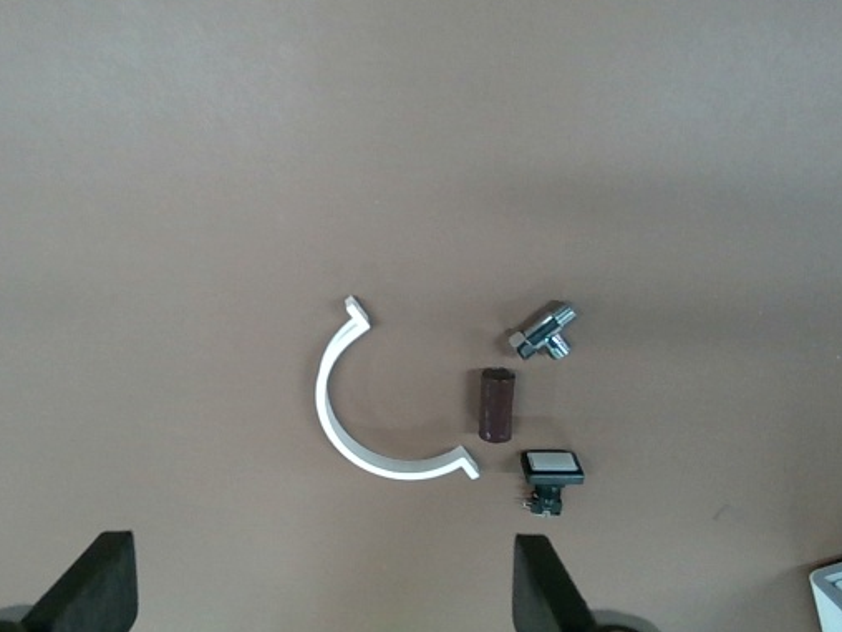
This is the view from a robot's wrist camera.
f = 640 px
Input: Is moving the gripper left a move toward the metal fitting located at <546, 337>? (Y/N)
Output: N
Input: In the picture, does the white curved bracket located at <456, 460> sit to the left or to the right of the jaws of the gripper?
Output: right
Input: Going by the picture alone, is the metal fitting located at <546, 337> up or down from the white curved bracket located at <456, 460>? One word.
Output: up
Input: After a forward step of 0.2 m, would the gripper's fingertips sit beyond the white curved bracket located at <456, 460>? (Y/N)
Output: N
